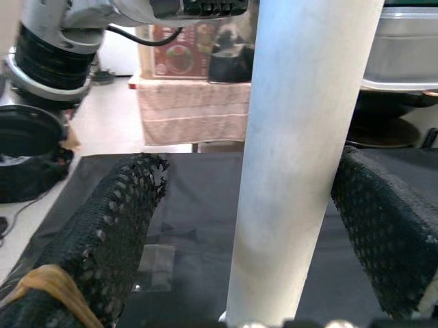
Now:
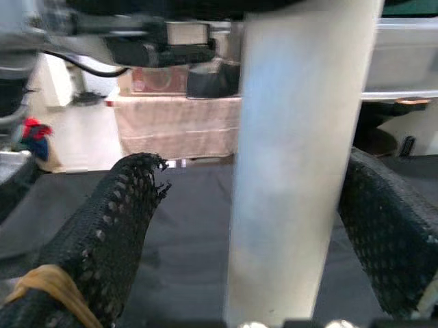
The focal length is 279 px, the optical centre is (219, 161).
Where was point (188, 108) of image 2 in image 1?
[209, 93]
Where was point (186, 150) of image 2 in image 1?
[205, 134]
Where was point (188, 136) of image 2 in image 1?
[208, 120]
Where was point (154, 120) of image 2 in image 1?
[175, 103]
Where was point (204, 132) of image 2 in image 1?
[224, 117]
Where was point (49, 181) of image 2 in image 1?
[90, 162]
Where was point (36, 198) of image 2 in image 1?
[81, 178]
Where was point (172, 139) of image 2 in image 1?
[193, 122]
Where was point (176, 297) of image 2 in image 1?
[217, 271]
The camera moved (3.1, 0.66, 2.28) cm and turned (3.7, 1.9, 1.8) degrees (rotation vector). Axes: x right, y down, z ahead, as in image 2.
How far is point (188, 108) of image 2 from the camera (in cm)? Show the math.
In image 1: (209, 93)
Lens distortion: small
Corrected for the turn = (209, 93) rotated by (-3.7, -1.9, -1.8) degrees = (198, 112)
Parallax in x = 198 - 188 = 10 px
Pixels from centre = 198 - 219 = -21 px
Depth = (focal length * move right - pixels from centre * move ahead) / parallax = (279 * 3.1 - (-21) * 2.28) / 10 = (864.9 - (-47.88)) / 10 = 912.78 / 10 = 91.3 cm
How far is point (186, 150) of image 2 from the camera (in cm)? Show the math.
In image 1: (205, 134)
Lens distortion: small
Corrected for the turn = (205, 134) rotated by (-3.7, -1.9, -1.8) degrees = (195, 153)
Parallax in x = 195 - 186 = 9 px, too small to triangulate
Depth by eye: about 96.1 cm
